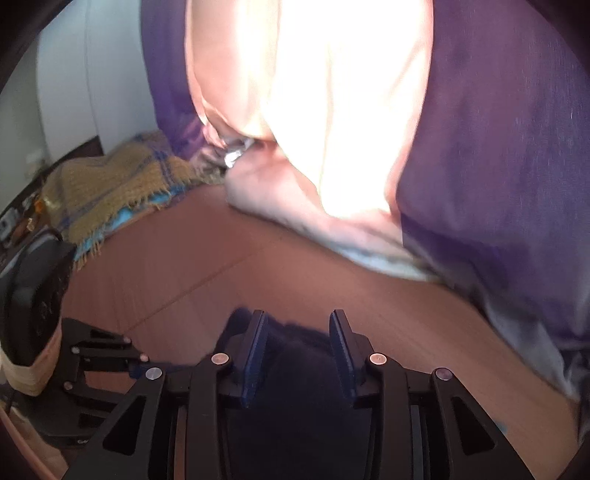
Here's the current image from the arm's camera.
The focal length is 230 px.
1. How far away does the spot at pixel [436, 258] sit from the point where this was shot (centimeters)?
25.3
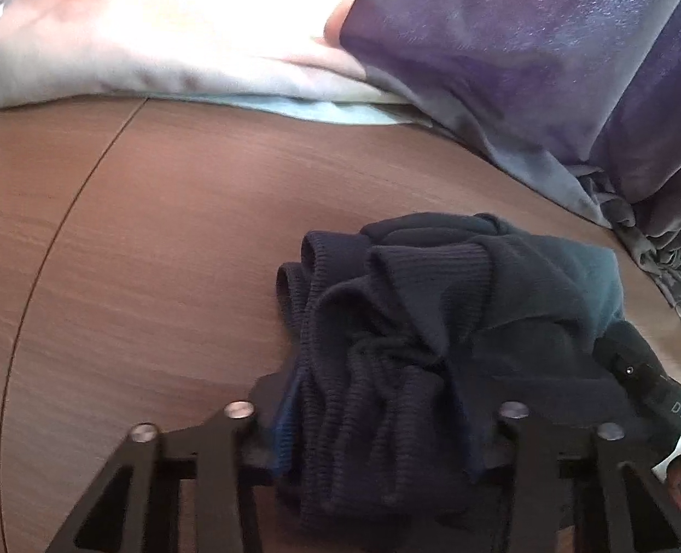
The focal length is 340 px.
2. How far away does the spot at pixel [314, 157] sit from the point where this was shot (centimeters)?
21.7
